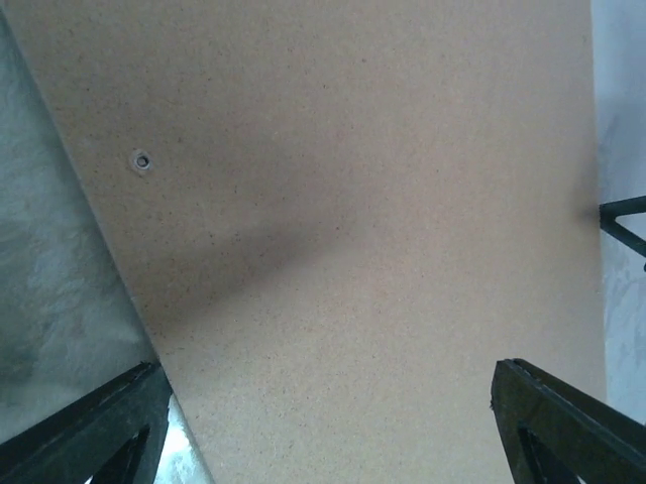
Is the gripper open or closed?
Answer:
Open
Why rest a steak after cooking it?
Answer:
So it keeps its juices
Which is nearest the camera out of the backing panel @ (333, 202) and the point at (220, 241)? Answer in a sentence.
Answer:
The point at (220, 241) sits closer.
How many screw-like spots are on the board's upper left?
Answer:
One
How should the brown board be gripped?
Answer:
By an edge, without bending it
